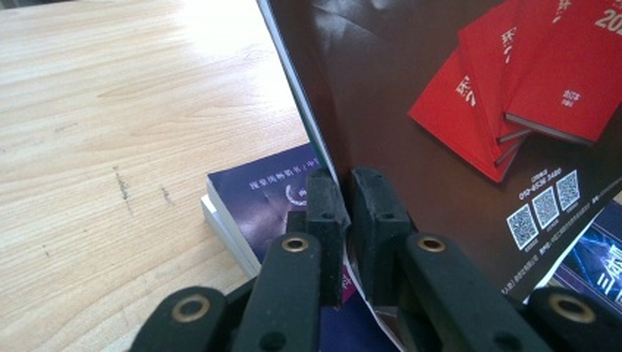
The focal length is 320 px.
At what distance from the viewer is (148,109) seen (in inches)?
9.54

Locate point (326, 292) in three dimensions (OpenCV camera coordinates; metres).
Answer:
(0.004, 0.028, 0.076)

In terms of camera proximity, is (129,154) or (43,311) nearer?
(43,311)

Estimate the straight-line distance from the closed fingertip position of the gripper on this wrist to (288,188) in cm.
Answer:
5.3

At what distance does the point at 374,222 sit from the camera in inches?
2.99

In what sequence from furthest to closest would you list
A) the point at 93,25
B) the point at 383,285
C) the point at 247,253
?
1. the point at 93,25
2. the point at 247,253
3. the point at 383,285

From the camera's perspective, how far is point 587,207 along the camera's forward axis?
16.8cm

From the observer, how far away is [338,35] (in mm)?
103

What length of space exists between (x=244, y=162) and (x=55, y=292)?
0.397ft

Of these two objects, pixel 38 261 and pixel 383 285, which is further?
pixel 38 261

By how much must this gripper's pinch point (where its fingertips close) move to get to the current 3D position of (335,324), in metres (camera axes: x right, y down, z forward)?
(0.000, 0.050, 0.009)

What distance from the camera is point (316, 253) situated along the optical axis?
0.066 meters

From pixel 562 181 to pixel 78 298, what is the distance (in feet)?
0.817

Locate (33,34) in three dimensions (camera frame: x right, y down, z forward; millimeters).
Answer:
(-256, -130, 290)

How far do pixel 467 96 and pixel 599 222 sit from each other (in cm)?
12.0

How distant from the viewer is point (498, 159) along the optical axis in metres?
0.148

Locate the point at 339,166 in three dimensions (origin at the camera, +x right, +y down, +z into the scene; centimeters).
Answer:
(0.9, -0.3, 10.7)

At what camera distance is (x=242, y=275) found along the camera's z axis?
0.167 metres

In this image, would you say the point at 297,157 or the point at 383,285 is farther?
the point at 297,157

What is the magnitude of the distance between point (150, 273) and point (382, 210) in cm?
13.8

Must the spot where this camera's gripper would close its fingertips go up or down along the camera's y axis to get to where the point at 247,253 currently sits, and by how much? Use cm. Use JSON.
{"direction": "down", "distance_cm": 2.7}

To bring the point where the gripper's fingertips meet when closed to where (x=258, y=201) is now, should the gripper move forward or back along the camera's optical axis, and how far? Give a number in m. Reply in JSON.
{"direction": "forward", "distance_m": 0.036}

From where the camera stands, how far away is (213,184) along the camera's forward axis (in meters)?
0.146

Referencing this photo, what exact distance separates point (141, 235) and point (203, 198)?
0.134 ft

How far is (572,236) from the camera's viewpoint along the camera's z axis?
16.6cm

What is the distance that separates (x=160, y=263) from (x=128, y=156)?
85 millimetres

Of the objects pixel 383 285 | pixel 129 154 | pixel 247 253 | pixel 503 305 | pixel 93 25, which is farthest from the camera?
pixel 93 25
